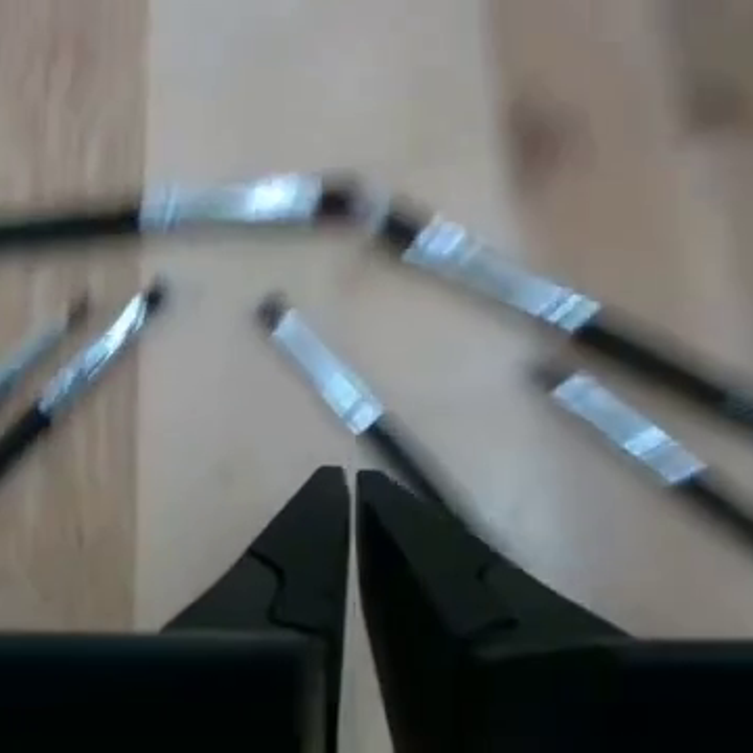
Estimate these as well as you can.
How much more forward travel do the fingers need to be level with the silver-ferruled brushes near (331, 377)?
Close to 44 mm.
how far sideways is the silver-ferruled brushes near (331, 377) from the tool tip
Roughly 1 mm left.
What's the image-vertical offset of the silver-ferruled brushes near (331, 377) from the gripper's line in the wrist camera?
Nudge it 4 mm up.
